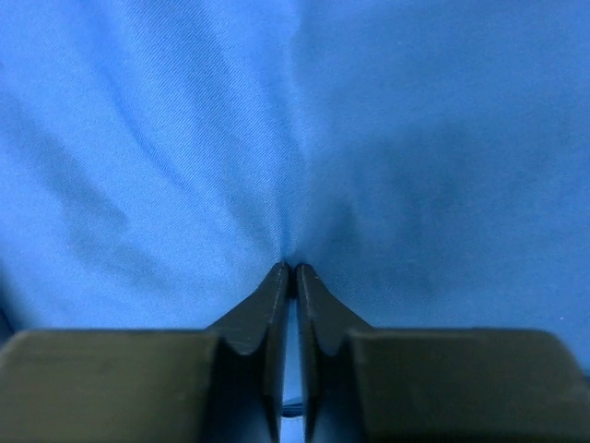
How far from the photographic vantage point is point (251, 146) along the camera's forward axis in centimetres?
12.8

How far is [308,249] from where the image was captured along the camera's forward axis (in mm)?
141

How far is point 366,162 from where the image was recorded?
127 millimetres

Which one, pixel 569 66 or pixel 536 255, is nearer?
pixel 569 66

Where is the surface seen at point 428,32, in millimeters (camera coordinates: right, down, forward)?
(42, -58, 111)

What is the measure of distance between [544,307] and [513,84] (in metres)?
0.086

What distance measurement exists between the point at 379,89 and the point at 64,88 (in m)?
0.108

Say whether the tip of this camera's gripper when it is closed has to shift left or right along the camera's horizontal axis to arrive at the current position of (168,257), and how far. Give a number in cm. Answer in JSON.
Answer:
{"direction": "left", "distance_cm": 4.9}

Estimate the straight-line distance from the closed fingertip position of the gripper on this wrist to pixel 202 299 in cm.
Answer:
3.9

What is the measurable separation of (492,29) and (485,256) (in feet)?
0.254

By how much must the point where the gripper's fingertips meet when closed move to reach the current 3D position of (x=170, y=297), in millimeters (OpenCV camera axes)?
(-50, 15, 7)

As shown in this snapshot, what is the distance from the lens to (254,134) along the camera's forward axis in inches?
4.96

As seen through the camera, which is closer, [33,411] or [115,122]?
[33,411]

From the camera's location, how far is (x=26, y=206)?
143 mm

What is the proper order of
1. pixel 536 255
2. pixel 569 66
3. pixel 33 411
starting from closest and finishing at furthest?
pixel 33 411 < pixel 569 66 < pixel 536 255

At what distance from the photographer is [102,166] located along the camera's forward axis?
13.7 cm

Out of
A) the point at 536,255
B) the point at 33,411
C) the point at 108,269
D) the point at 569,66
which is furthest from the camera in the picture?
the point at 108,269

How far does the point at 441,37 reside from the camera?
0.111m

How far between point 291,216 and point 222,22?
68 mm

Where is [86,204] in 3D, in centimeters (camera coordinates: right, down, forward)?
(-8.2, -0.6, 14.2)

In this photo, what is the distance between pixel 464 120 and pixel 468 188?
24mm

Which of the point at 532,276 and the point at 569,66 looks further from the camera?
the point at 532,276

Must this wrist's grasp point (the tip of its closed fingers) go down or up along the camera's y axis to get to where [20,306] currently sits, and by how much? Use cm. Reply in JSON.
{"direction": "down", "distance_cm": 2.0}

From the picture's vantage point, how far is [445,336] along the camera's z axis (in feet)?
0.107

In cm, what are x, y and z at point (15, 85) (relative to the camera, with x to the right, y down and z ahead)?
(-9.7, -4.7, 12.5)

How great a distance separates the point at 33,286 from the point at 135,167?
7.7 centimetres

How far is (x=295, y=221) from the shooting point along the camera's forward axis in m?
0.137
